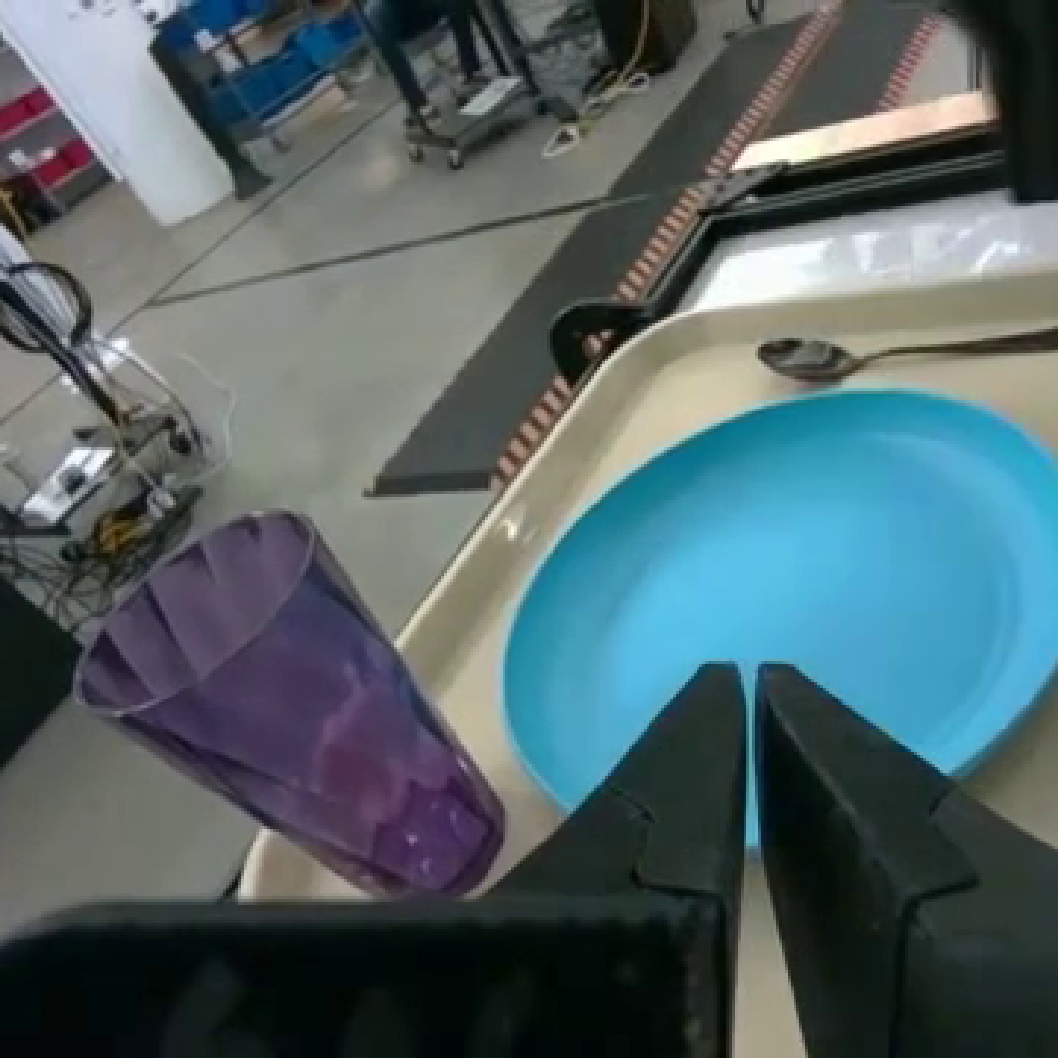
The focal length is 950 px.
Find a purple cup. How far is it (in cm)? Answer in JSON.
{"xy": [245, 671], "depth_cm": 30.0}
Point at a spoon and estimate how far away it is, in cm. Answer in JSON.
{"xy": [806, 357], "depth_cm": 54.6}
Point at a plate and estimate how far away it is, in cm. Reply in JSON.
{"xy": [844, 539], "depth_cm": 45.2}
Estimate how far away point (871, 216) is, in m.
0.683
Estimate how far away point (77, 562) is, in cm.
312.7
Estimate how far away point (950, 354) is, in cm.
52.5
